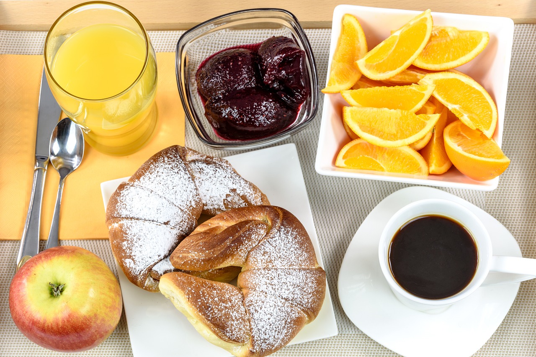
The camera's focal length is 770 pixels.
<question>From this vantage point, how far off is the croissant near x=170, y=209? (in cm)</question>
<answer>55.4</answer>
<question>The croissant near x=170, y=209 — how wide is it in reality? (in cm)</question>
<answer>10.7</answer>
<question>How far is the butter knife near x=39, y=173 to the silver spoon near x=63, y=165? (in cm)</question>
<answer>2.0</answer>
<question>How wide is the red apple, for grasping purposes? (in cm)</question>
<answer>8.0</answer>
